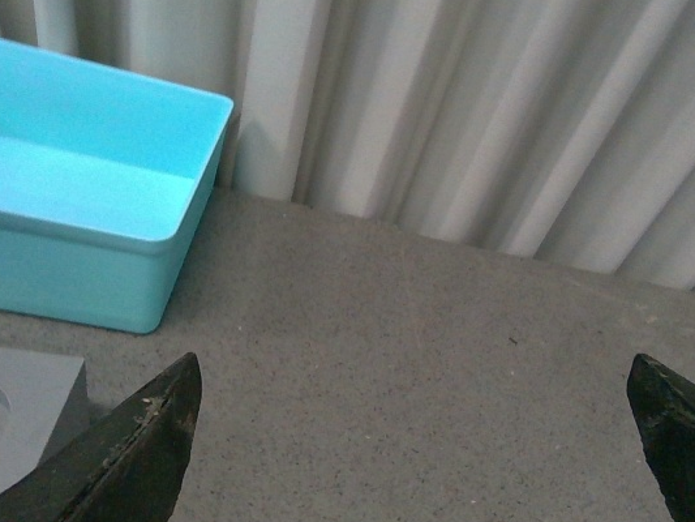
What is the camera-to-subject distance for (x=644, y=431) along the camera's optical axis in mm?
93

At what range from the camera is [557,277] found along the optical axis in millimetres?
625

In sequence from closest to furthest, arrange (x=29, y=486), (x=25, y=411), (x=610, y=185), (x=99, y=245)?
1. (x=29, y=486)
2. (x=25, y=411)
3. (x=99, y=245)
4. (x=610, y=185)

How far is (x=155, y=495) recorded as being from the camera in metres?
0.083

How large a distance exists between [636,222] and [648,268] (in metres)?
0.106

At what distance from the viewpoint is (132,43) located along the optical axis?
0.498 meters

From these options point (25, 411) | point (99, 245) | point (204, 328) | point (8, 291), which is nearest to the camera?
point (25, 411)

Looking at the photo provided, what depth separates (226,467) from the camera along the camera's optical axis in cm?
33.4

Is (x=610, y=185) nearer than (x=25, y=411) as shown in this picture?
No

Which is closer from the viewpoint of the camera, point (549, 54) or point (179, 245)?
point (179, 245)

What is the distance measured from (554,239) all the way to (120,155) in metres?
0.518

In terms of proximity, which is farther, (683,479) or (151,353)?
(151,353)

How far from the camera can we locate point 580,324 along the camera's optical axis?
1.835 ft

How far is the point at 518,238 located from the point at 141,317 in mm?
440

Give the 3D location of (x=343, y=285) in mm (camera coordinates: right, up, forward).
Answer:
(-4, -23, 503)

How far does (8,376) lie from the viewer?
0.844 feet

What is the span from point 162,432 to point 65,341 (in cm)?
34.0

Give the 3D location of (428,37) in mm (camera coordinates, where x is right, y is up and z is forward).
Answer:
(76, 209, 478)

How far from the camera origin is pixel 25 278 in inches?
13.86

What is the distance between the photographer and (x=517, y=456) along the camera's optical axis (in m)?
0.400

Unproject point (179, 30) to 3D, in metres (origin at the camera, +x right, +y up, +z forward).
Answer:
(-0.159, 0.218, 0.489)

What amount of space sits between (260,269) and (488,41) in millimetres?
322

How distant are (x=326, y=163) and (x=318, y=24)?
0.170 metres
